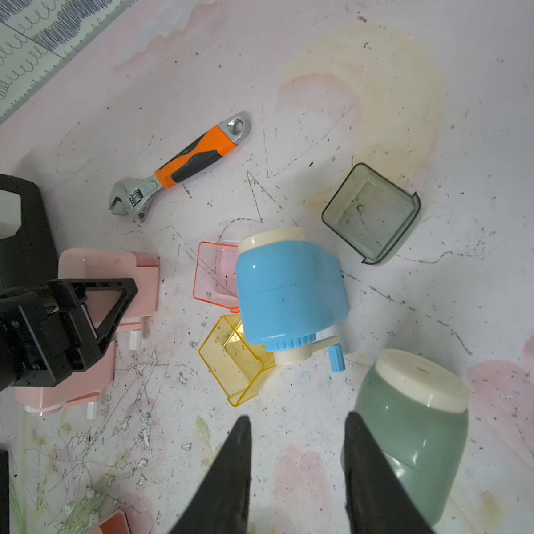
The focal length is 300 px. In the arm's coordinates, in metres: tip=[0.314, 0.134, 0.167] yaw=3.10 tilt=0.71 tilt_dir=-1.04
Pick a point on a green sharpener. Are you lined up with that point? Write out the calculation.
Green sharpener: at (412, 425)
Going straight down, the gripper lands at: (378, 353)
Error right in the picture ≈ 0.029 m
Error up in the picture ≈ -0.018 m
Picture right, in the arm's axes = (cos(yaw), sin(yaw)) = (cos(3.10), sin(3.10)) = (-0.999, 0.042)
Picture up, in the arm's axes = (-sin(yaw), cos(yaw)) = (-0.042, -0.999)
Move = error right × picture right + error up × picture up = 0.029 × (-0.999, 0.042) + (-0.018) × (-0.042, -0.999) = (-0.028, 0.019) m
Goal = tip + move = (0.314, 0.134) + (-0.028, 0.019) = (0.286, 0.153) m
Length of the move = √((-0.028)² + 0.019²) = 0.034 m
Lined up (within 0.02 m)? 0.034 ≥ 0.02, so no
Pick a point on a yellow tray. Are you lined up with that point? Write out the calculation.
Yellow tray: at (235, 361)
Going straight down, the gripper lands at: (378, 353)
Error right in the picture ≈ -0.135 m
Error up in the picture ≈ -0.018 m
Picture right, in the arm's axes = (cos(yaw), sin(yaw)) = (cos(3.10), sin(3.10)) = (-0.999, 0.042)
Picture up, in the arm's axes = (-sin(yaw), cos(yaw)) = (-0.042, -0.999)
Move = error right × picture right + error up × picture up = -0.135 × (-0.999, 0.042) + (-0.018) × (-0.042, -0.999) = (0.136, 0.012) m
Goal = tip + move = (0.314, 0.134) + (0.136, 0.012) = (0.450, 0.146) m
Length of the move = √(0.136² + 0.012²) = 0.137 m
Lined up (within 0.02 m)? 0.137 ≥ 0.02, so no
